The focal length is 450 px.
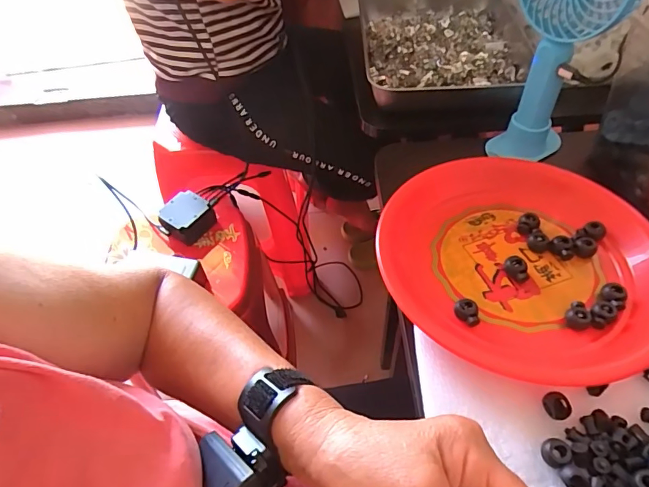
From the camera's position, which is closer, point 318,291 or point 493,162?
point 493,162

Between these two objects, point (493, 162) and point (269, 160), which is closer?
point (493, 162)

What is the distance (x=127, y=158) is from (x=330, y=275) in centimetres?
105.3

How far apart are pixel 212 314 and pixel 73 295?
10.3 cm

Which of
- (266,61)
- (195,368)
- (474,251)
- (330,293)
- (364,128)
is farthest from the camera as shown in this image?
(330,293)

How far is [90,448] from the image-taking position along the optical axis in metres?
0.22

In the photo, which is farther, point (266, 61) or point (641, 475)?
point (266, 61)

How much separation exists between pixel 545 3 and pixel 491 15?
259 mm

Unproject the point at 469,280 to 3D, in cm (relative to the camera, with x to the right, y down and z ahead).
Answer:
(12.1, 3.1, 37.4)

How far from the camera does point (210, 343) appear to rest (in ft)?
1.09

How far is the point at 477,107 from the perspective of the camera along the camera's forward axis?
507 millimetres

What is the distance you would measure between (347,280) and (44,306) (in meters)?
1.00

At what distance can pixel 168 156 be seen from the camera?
0.92m

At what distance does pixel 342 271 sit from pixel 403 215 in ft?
2.76

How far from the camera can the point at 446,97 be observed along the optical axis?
1.640 ft

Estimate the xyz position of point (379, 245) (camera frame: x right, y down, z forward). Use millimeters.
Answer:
(46, 1, 373)

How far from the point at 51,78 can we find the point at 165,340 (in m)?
1.93

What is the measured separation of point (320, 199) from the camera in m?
1.29

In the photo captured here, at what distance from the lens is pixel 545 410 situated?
30.2 centimetres

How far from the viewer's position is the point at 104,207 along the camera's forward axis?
6.084 feet

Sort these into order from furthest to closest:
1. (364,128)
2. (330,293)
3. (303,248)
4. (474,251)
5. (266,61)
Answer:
(330,293)
(303,248)
(266,61)
(364,128)
(474,251)

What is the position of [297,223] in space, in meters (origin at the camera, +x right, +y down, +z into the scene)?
(-0.064, -0.048, 1.053)

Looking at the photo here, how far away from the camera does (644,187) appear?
398 mm
